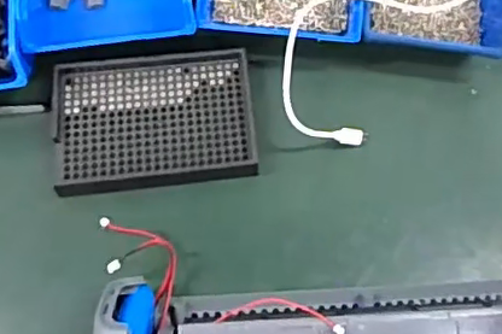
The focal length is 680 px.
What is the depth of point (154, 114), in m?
0.47
